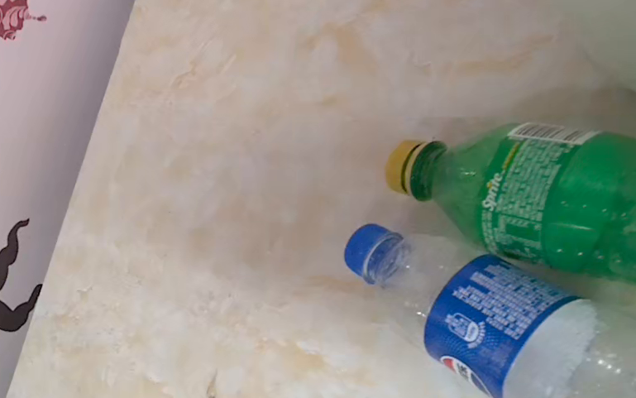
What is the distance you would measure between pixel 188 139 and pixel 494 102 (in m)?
0.25

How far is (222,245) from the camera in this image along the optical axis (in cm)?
46.1

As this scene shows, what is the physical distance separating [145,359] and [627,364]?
0.33 meters

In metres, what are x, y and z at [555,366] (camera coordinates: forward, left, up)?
(0.271, -0.089, -0.065)

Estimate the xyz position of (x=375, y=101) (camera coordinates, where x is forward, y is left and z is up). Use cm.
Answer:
(43.2, -3.3, 6.2)

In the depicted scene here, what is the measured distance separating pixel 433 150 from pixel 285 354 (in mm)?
155

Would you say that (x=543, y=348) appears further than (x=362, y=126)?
No

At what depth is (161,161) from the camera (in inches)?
21.13

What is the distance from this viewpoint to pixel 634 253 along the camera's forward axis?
28.4 cm

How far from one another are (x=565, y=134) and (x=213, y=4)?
368mm

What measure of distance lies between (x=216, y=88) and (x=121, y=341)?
0.24m

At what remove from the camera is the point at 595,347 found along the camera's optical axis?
0.894 ft

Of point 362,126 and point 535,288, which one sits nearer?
point 535,288

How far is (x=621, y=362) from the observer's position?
0.903 ft

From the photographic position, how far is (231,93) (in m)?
0.52

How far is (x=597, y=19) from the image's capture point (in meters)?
0.29

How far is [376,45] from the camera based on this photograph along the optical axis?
17.63 inches

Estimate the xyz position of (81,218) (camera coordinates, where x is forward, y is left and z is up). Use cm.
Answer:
(58.3, 25.9, -1.8)

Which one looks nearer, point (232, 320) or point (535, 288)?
point (535, 288)

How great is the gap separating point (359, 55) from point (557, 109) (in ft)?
0.45

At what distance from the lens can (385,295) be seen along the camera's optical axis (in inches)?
14.63

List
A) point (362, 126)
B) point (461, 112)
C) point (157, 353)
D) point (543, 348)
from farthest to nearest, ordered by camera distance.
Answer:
point (157, 353) → point (362, 126) → point (461, 112) → point (543, 348)

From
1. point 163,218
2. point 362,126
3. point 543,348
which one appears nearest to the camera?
point 543,348
